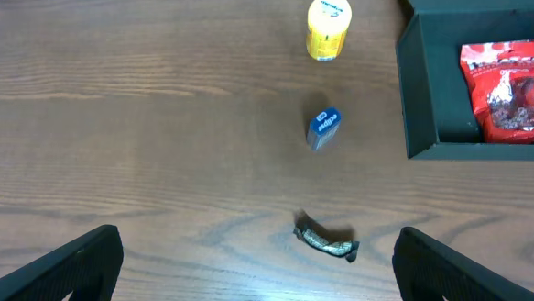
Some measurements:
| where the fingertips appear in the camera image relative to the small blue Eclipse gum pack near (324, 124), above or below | below |
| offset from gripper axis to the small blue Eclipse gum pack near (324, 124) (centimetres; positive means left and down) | (-8.4, 7.2) |
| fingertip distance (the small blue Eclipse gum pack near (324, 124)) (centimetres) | 28.1 |
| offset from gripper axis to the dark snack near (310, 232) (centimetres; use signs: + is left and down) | (-7.0, 19.7) |
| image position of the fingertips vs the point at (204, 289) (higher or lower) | higher |
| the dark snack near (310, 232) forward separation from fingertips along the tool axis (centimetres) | 20.9 |
